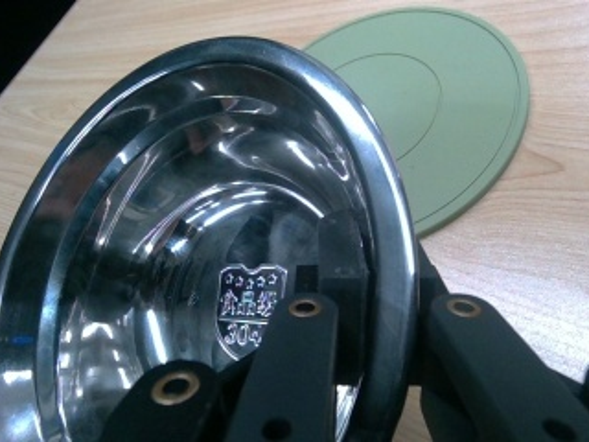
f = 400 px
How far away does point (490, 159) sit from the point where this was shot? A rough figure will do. 6 in
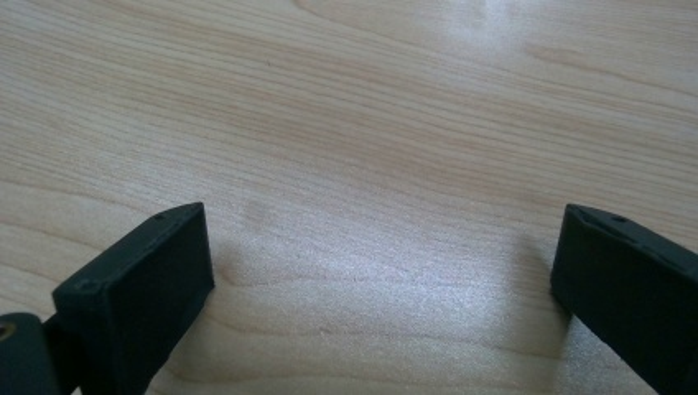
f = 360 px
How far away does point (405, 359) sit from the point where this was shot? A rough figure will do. 3 in
